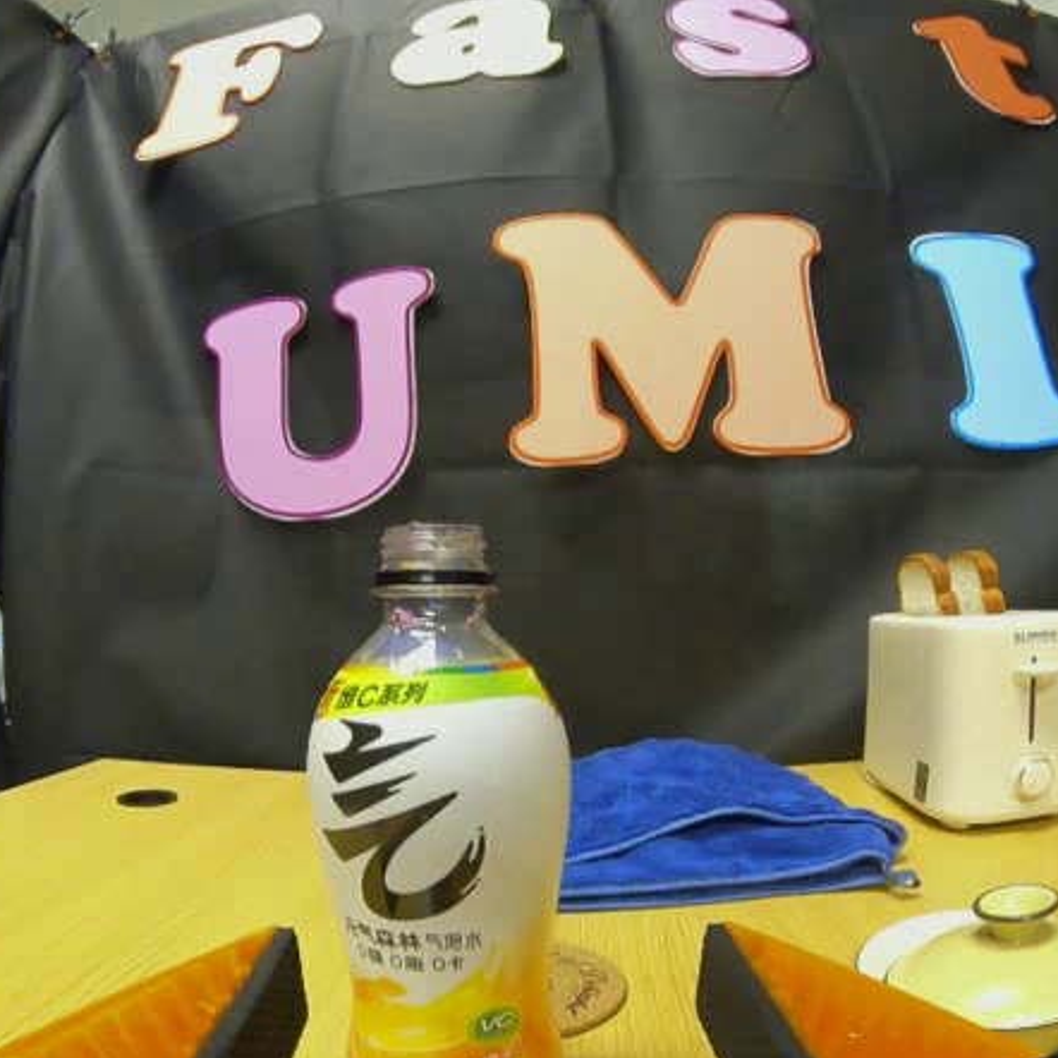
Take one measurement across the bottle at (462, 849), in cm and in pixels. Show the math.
Actual size ≈ 5.2 cm
Edge pixels: (321, 849), (563, 849)
Size in the image = 563 - 321 = 242 px
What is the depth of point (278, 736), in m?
0.763
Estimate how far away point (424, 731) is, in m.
0.146
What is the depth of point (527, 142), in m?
0.732
